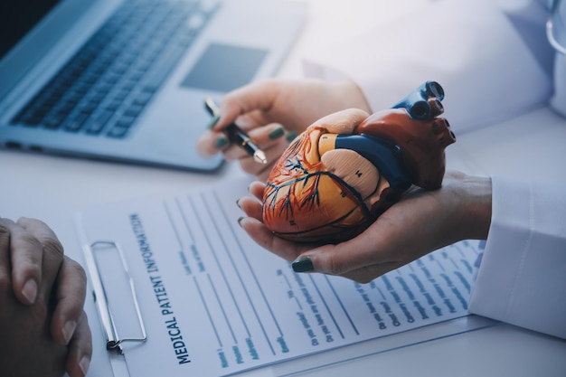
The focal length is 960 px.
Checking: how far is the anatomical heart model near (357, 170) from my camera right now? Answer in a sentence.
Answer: The camera is separated from the anatomical heart model near (357, 170) by 65.6 centimetres.
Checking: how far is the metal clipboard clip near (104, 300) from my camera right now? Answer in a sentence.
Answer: The camera is separated from the metal clipboard clip near (104, 300) by 72.8 centimetres.
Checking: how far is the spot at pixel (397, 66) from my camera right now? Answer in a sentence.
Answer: The camera is separated from the spot at pixel (397, 66) by 89.4 centimetres.
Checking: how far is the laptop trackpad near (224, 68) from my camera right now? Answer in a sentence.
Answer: The camera is separated from the laptop trackpad near (224, 68) by 98.3 centimetres.
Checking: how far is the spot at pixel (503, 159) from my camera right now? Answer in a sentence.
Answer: The camera is separated from the spot at pixel (503, 159) by 85.9 centimetres.
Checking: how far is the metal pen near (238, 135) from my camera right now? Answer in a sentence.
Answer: The camera is separated from the metal pen near (238, 135) by 84.4 centimetres.
